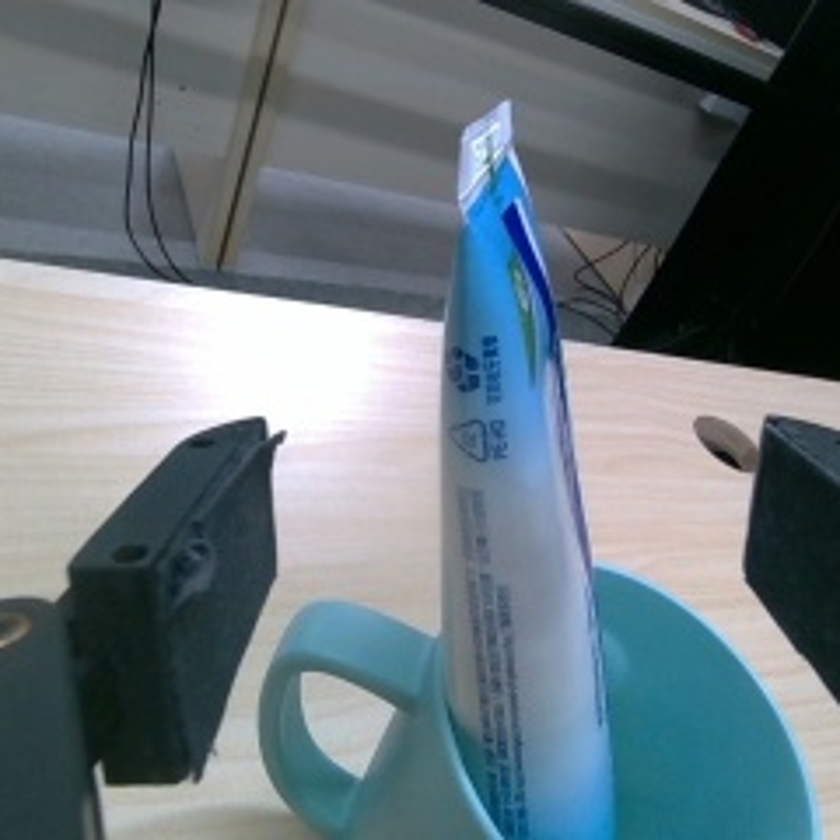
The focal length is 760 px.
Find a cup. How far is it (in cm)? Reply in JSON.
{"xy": [708, 761], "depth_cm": 18.6}
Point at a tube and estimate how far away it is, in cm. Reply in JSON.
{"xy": [526, 694], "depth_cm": 12.7}
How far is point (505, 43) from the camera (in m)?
1.458
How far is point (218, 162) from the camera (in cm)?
145.2
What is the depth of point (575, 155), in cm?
170.9
